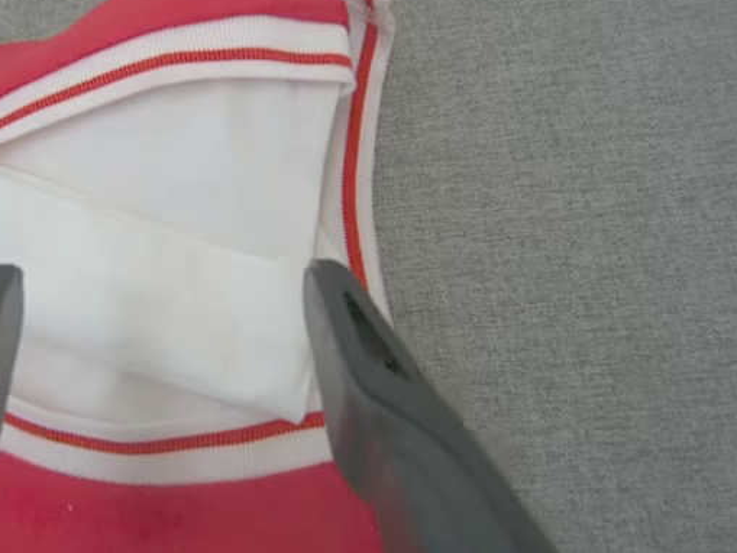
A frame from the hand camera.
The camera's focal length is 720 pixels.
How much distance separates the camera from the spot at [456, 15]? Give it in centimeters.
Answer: Approximately 21.8 centimetres
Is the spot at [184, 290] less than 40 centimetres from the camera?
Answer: Yes
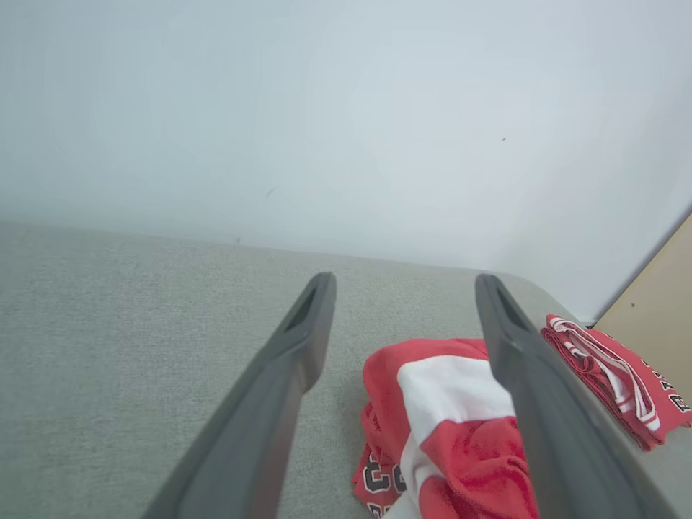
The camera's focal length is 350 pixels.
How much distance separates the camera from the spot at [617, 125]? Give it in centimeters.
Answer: Approximately 70.6 centimetres
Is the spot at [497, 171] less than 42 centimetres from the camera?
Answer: No
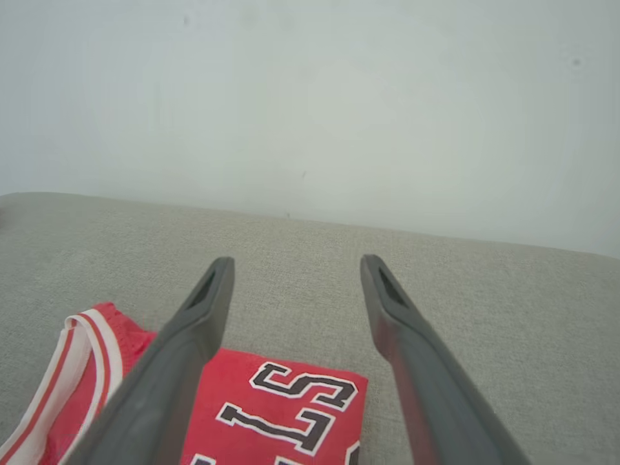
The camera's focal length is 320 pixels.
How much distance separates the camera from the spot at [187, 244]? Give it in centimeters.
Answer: Approximately 38.3 centimetres
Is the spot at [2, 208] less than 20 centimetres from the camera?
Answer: No
